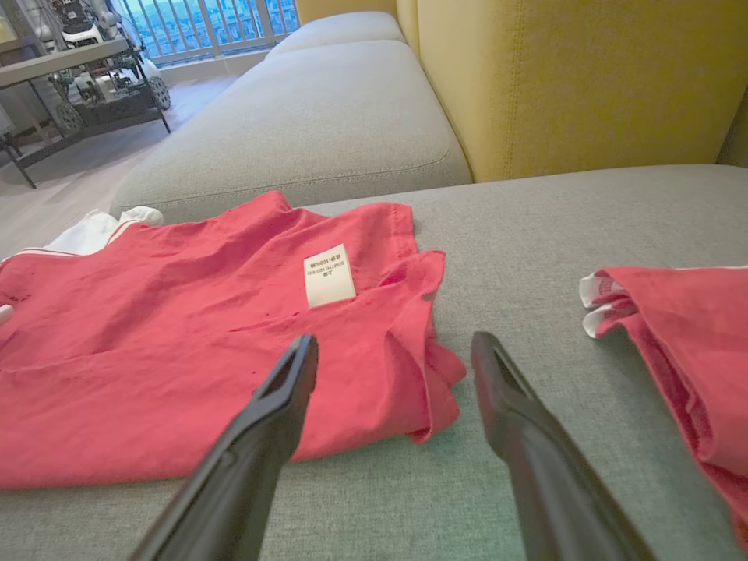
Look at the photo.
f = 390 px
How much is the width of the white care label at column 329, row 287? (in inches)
approximately 1.0 in
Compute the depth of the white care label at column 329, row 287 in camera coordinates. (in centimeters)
approximately 20.7 cm
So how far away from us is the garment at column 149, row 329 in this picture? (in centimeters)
approximately 23.7 cm
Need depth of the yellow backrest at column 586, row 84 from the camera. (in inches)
approximately 17.1 in
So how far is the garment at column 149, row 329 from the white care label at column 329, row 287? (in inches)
approximately 4.8 in
